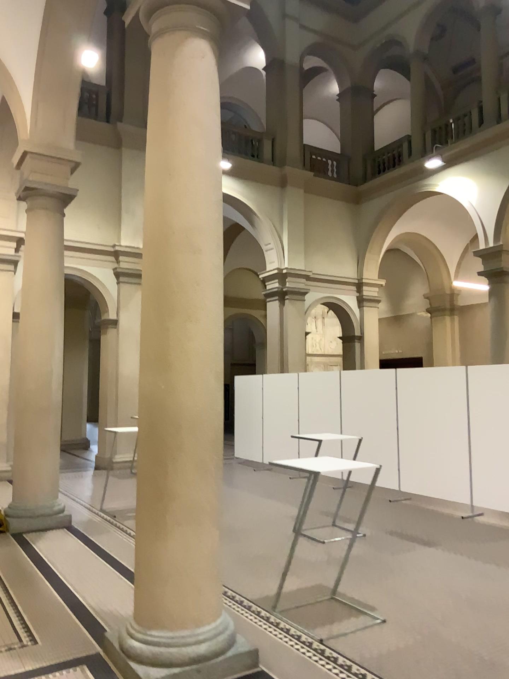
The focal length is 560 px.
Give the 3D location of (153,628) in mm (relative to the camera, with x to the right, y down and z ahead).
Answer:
(-583, 1732, 3293)

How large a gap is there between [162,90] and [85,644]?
11.9 ft

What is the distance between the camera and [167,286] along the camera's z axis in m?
3.42

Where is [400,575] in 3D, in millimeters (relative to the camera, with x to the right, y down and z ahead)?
(1258, 2083, 4824)

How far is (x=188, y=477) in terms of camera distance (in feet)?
10.9

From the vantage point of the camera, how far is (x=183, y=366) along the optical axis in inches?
132

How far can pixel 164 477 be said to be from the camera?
3.32m

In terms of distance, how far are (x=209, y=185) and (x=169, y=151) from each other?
343mm

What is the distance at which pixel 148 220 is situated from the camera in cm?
355

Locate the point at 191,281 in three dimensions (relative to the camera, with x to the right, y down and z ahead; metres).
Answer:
(-0.38, -0.31, 3.41)

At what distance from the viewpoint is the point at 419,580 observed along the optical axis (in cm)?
469

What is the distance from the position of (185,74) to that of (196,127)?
0.36 metres

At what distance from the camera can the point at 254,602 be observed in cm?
430

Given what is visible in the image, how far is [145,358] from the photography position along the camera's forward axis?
11.4ft

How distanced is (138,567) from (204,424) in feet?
3.09

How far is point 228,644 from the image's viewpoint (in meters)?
3.27

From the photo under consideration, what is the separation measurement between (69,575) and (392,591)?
2736 millimetres
